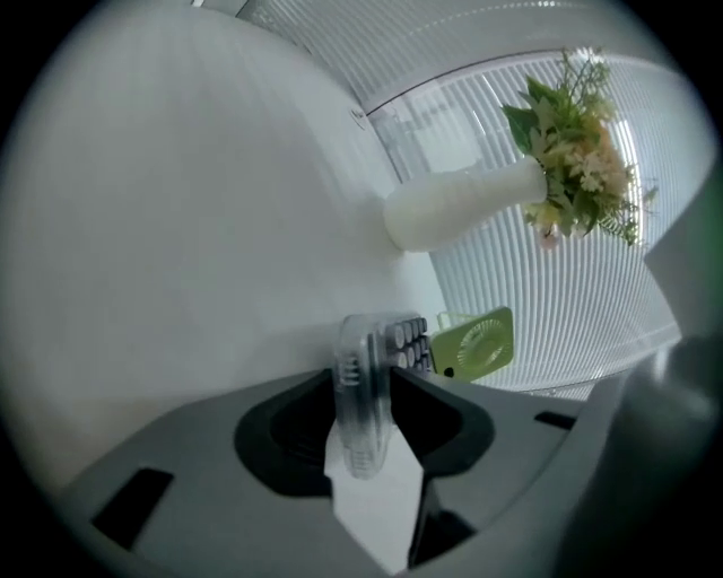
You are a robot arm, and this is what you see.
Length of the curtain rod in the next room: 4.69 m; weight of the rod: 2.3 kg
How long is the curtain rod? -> 4.69 m
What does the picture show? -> A fisheye view past a grey gripper holding a clear object over a white table, with a vase of flowers, a small green device and some dark-and-grey round-topped items nearby.
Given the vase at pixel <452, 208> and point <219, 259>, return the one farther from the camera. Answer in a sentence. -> The vase at pixel <452, 208> is the more distant one.
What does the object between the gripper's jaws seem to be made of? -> It seems to be made of clear plastic.
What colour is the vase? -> White
